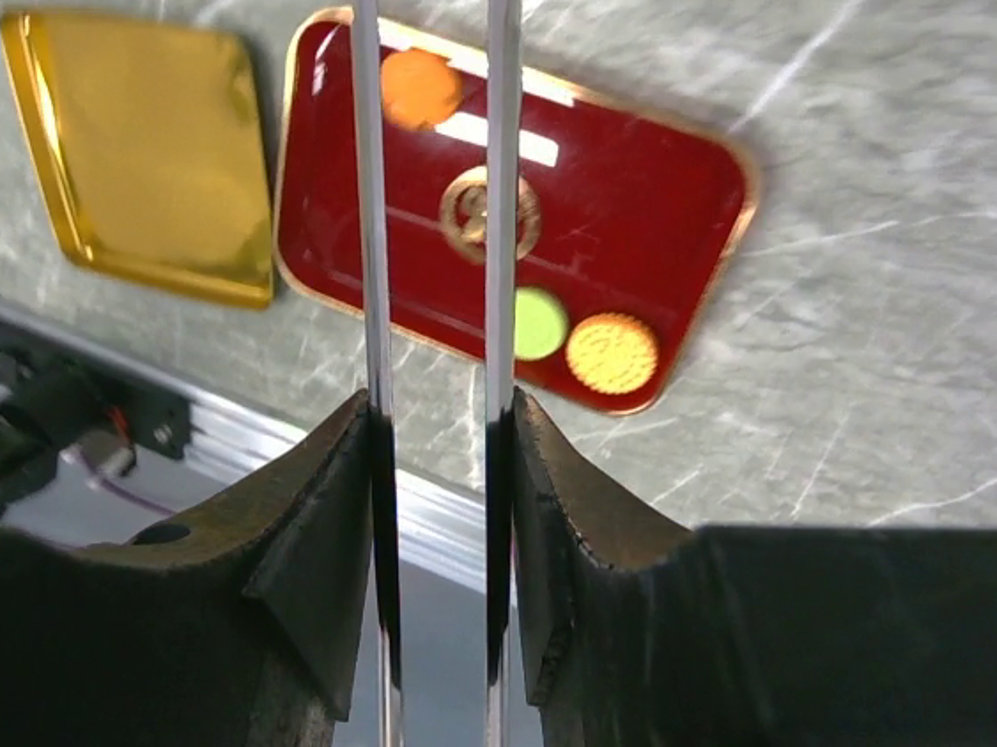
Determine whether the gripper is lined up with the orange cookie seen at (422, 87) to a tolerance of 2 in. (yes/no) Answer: No.
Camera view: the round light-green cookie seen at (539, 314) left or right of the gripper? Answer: Right.
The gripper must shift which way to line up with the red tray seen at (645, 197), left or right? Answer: Right.
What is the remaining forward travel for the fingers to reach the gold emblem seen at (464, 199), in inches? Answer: ~8.3 in.
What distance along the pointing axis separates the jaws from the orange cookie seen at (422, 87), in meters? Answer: ~0.231 m.
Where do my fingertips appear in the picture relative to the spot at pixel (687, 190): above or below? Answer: Below.
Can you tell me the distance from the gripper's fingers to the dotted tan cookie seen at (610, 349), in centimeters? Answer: ~24.5 cm.
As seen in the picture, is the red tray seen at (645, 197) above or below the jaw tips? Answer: Above.
